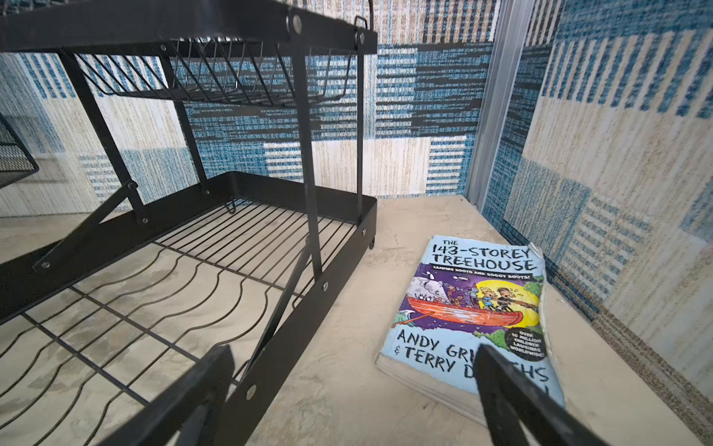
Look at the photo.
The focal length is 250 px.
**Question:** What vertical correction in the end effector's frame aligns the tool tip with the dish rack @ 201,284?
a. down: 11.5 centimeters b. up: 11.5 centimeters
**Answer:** a

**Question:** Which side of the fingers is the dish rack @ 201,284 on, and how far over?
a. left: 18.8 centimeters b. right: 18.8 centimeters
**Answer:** a

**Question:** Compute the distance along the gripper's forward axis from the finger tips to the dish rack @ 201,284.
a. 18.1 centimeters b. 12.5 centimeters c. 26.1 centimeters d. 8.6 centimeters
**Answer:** a

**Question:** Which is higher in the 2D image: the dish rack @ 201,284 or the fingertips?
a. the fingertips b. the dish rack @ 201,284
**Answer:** b

